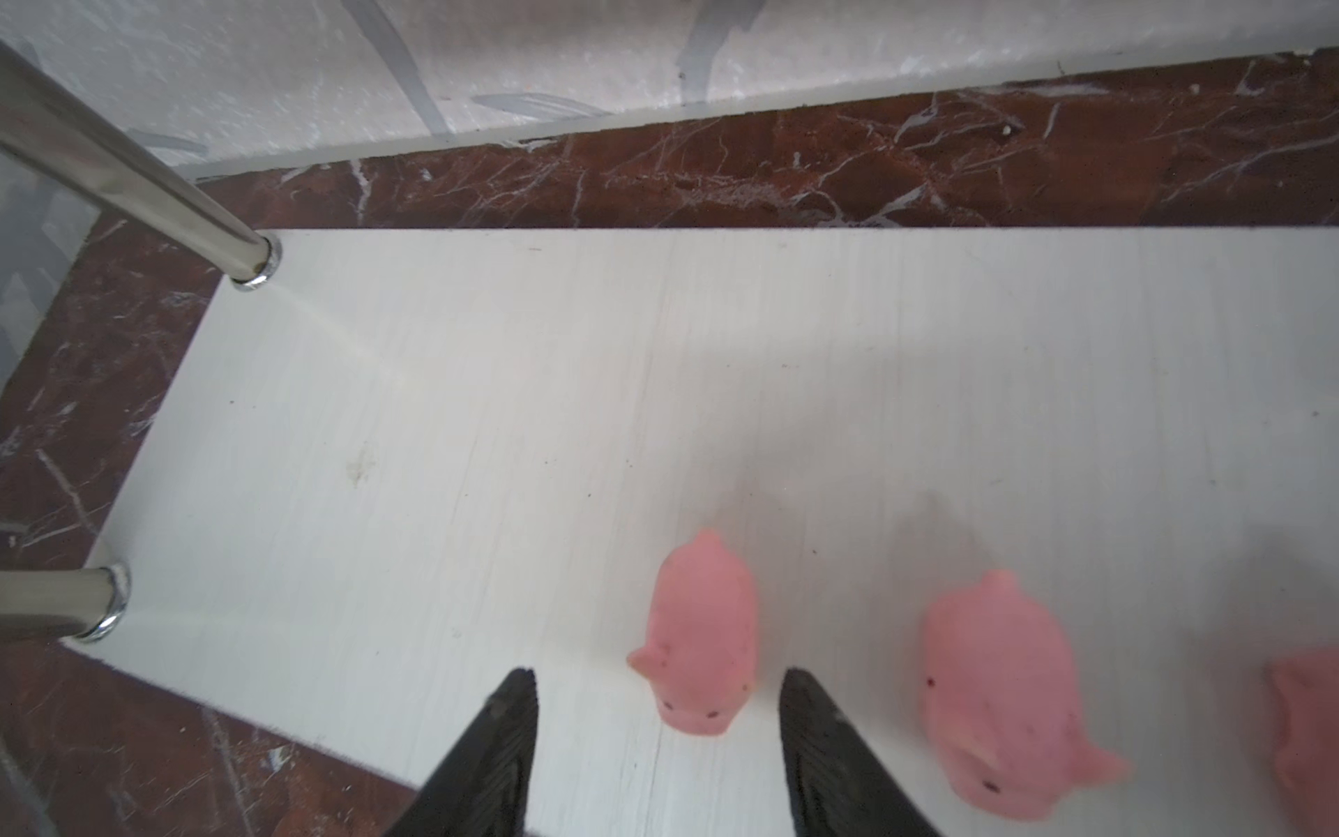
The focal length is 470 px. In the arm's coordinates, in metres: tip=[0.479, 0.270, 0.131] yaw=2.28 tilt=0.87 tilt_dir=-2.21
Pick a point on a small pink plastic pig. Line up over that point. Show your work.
Small pink plastic pig: at (696, 637)
Going straight down, the gripper lands at: (675, 676)
Offset right in the picture ≈ 0.005 m
Offset up in the picture ≈ 0.009 m
Picture right, in the arm's axes = (cos(yaw), sin(yaw)) = (cos(2.28), sin(2.28)) = (-0.651, 0.759)
Picture up, in the arm's axes = (-sin(yaw), cos(yaw)) = (-0.759, -0.651)
Move = offset right × picture right + offset up × picture up = 0.005 × (-0.651, 0.759) + 0.009 × (-0.759, -0.651) = (-0.010, -0.002) m
Target = tip + move = (0.479, 0.270) + (-0.010, -0.002) = (0.469, 0.268) m
Distance to move = √((-0.010)² + (-0.002)²) = 0.010 m
Lined up to begin with (within 0.02 m)? 0.010 < 0.02, so yes
